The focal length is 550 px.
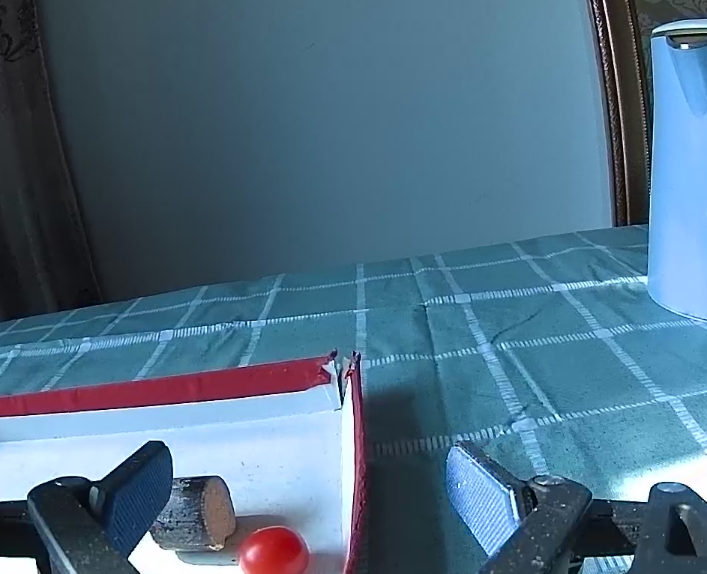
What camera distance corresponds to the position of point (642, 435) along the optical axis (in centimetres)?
26.1

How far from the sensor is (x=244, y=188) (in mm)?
1200

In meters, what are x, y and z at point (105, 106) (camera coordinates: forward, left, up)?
(1.220, 0.592, 0.448)

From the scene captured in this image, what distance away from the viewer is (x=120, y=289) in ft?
4.522

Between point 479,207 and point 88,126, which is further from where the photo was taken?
point 88,126

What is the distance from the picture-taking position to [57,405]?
1.112 feet

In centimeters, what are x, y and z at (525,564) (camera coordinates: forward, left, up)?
(6.6, -2.4, -3.6)

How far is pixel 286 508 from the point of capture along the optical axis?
257 mm

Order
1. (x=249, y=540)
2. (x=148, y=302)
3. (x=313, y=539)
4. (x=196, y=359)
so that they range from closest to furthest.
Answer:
(x=249, y=540)
(x=313, y=539)
(x=196, y=359)
(x=148, y=302)

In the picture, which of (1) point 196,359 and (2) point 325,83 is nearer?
(1) point 196,359

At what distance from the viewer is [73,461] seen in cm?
30.9

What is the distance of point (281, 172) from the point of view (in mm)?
1166

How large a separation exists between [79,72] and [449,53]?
88.8 centimetres

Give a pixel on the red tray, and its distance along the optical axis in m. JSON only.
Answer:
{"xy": [358, 470], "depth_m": 0.228}

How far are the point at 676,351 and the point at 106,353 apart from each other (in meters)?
0.483

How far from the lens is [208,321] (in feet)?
1.771

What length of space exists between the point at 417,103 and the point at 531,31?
10.42 inches

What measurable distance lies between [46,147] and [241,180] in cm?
54.7
